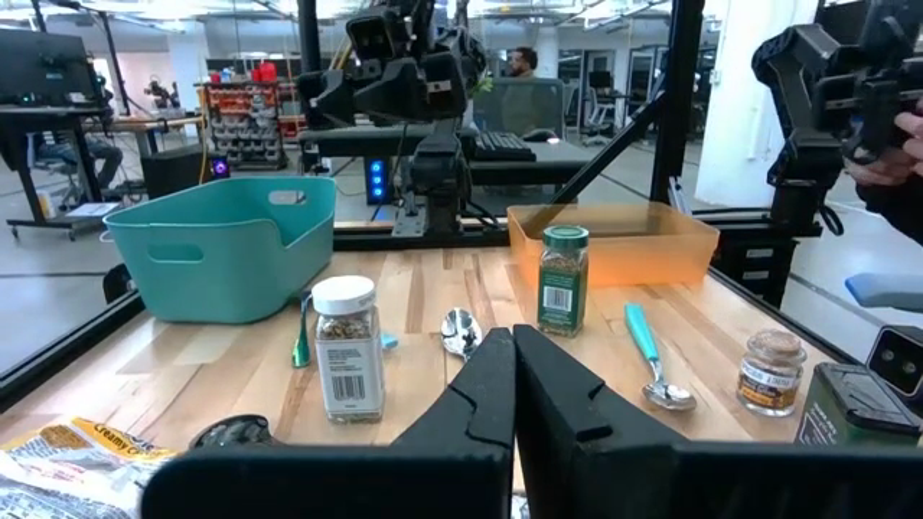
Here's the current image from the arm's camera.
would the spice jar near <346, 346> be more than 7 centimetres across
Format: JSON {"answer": false}
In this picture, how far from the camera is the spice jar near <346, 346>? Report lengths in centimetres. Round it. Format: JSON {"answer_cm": 34}
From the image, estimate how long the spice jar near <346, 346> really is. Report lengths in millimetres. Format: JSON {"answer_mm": 111}
